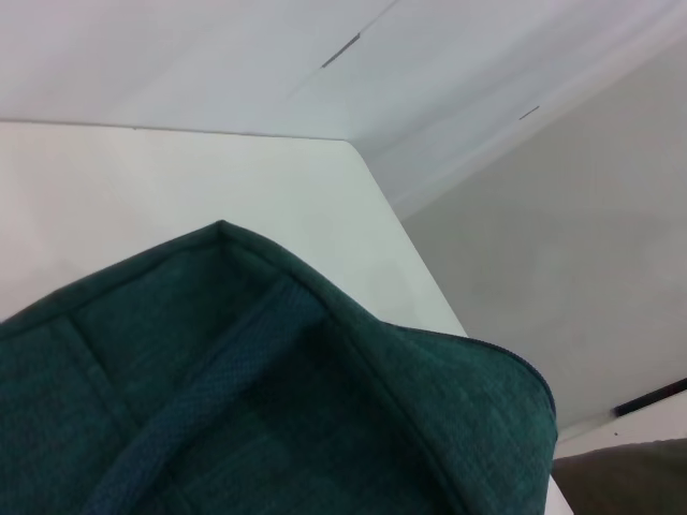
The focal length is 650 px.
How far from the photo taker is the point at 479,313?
64.21 inches

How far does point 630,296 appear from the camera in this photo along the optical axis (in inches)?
58.78

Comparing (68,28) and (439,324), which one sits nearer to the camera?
(68,28)

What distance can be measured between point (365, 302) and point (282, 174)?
0.154 meters

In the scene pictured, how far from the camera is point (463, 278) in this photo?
5.332 ft

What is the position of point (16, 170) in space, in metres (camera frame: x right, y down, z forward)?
(-0.196, -0.056, 0.405)

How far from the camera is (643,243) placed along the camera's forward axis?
4.789 feet

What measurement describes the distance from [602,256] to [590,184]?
0.169 meters

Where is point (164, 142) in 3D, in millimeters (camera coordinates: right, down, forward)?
(-140, -97, 535)

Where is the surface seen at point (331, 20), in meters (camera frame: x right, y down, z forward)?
(-0.004, -0.187, 0.513)

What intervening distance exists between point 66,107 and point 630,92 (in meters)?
1.293

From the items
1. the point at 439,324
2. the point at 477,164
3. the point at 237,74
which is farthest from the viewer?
the point at 477,164

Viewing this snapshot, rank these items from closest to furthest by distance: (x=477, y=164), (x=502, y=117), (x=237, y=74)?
(x=237, y=74) < (x=502, y=117) < (x=477, y=164)

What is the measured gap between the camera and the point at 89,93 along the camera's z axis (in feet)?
1.443

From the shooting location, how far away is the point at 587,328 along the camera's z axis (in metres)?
1.540

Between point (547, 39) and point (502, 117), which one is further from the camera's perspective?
point (502, 117)

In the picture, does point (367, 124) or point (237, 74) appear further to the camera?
point (367, 124)

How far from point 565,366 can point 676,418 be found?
260 mm

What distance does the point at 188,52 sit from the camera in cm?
45.2

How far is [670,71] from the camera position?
1381 millimetres

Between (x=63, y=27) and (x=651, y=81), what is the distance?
133.9 centimetres

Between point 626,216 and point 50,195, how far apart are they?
1331 millimetres

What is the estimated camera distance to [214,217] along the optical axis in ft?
1.759
